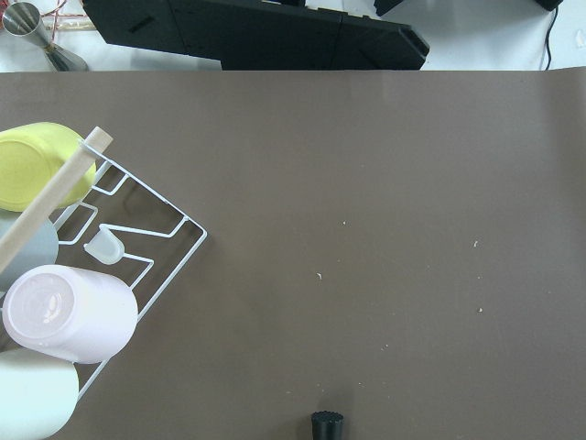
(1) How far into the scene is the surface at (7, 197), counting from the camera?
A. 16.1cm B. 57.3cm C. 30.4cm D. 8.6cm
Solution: C.
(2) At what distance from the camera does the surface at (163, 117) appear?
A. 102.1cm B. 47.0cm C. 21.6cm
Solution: B.
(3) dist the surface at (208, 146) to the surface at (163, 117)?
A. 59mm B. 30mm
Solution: A.
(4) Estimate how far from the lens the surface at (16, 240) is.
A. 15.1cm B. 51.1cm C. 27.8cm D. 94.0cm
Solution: C.
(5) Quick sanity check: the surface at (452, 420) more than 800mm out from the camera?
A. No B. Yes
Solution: A.
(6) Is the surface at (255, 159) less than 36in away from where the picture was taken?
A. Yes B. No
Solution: A.
